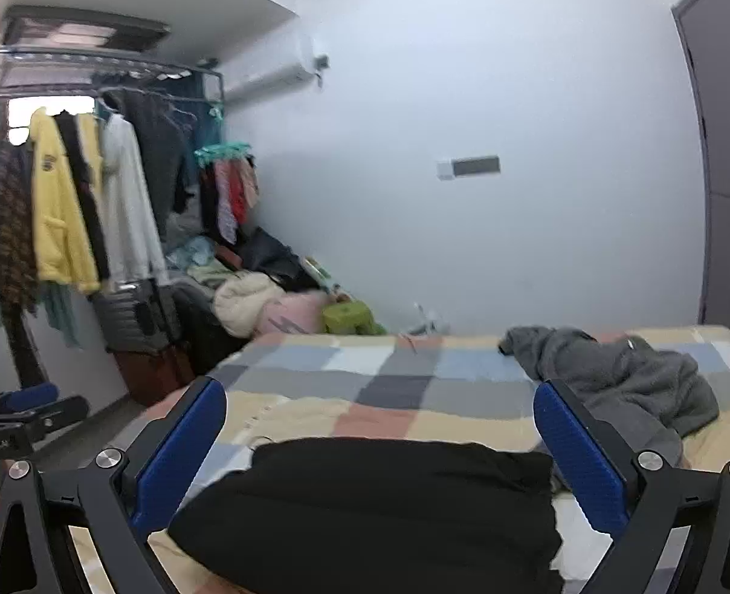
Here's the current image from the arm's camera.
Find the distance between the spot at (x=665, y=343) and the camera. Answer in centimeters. Around 79.6 centimeters.
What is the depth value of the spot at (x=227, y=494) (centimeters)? Its depth is about 48.1 centimeters.
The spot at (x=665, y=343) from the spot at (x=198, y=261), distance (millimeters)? I'd say 2322 millimeters.
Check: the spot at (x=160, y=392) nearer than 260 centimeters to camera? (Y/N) Y.
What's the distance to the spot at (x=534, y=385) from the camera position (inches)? It's roughly 33.8 inches from the lens.
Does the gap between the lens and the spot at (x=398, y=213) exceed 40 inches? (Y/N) Y.
